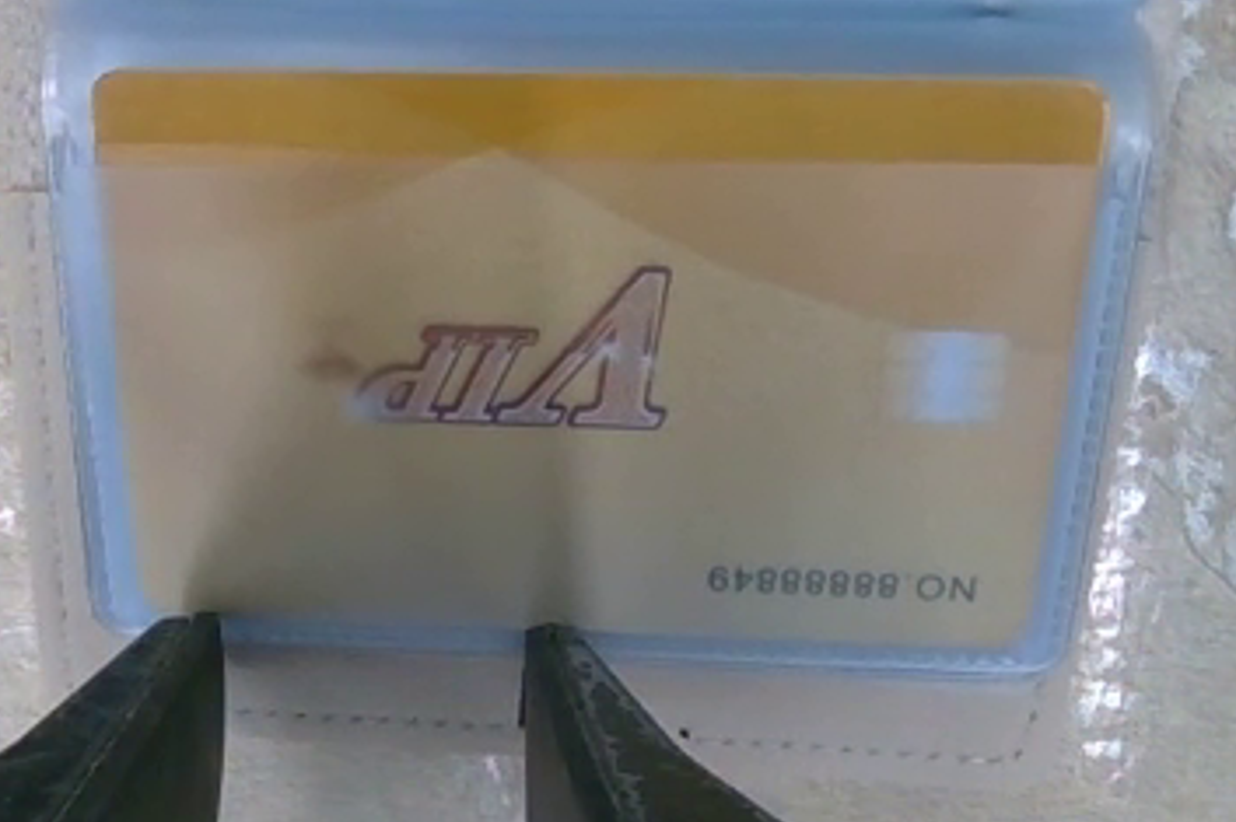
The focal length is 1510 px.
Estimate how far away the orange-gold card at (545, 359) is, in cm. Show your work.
True size ≈ 8.7 cm
Endpoints: (113, 353), (1072, 368)
Apparent size = √((1072 - 113)² + (368 - 353)²) = 959 px
Depth = focal length × true size / apparent size = 1510 × 8.7 / 959 = 13.7 cm
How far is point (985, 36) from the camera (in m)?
0.131
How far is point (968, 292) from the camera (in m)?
0.131
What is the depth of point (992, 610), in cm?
14.3
